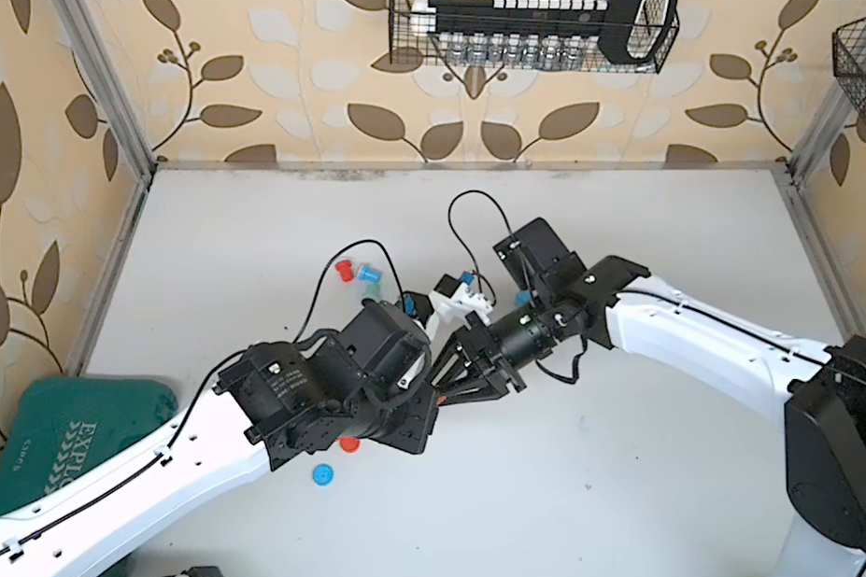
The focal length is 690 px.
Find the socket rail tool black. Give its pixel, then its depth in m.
(628, 16), 0.846 m
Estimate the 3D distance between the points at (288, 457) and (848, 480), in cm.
39.0
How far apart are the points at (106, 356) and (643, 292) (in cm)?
79.5
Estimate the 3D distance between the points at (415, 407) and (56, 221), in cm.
66.7
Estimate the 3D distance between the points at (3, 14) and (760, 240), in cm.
121.1
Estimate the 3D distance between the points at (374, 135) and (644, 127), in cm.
47.1
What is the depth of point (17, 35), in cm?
91.4
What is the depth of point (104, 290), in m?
1.125
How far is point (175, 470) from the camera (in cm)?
45.8
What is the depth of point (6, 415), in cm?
87.9
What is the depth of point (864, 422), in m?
0.518
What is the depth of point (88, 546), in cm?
41.8
